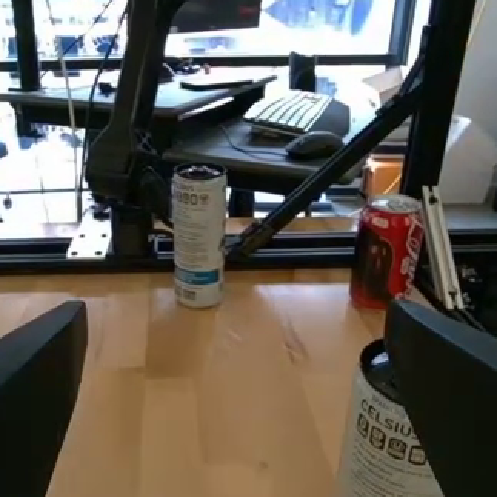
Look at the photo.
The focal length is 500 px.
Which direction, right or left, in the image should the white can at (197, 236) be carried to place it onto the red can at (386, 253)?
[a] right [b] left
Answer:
[a] right
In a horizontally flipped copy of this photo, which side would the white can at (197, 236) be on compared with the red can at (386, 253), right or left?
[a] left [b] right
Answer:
[b] right
